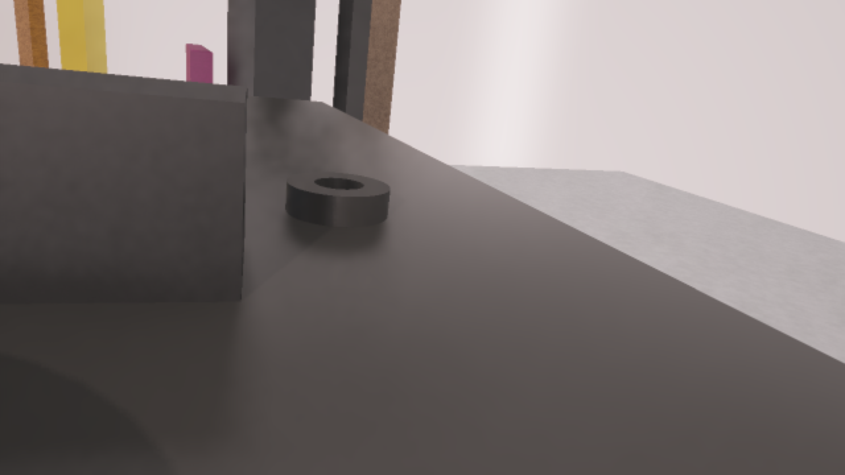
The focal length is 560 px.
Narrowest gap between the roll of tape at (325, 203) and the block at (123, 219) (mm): 51 mm
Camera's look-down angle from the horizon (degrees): 18 deg
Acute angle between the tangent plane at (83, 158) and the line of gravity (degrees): 0 deg
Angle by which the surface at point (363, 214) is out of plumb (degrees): 0 deg
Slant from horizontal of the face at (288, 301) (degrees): 0 deg
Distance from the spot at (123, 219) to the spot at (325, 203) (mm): 138 mm
